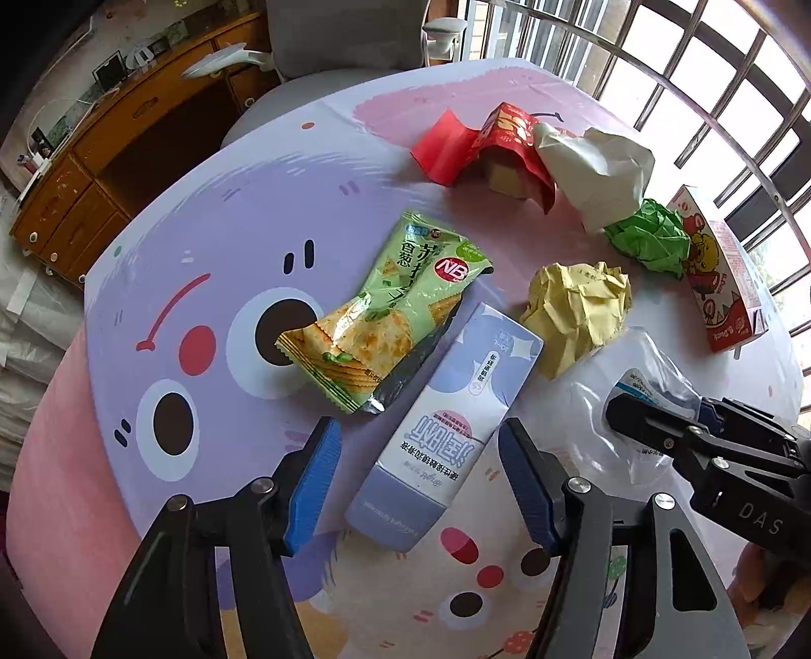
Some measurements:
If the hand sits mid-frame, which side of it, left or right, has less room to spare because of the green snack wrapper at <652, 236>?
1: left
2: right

2

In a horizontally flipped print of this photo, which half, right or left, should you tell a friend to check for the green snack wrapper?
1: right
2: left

2

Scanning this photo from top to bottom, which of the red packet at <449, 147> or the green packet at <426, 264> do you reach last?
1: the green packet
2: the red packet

1

